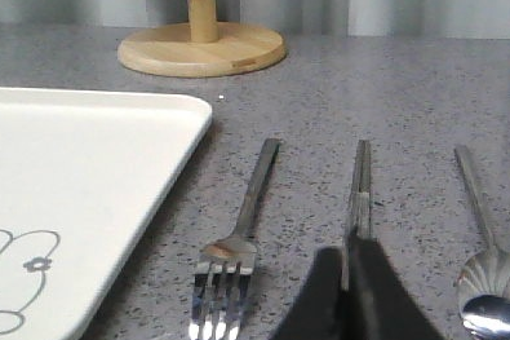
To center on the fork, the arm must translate left.
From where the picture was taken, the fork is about 0.260m away.
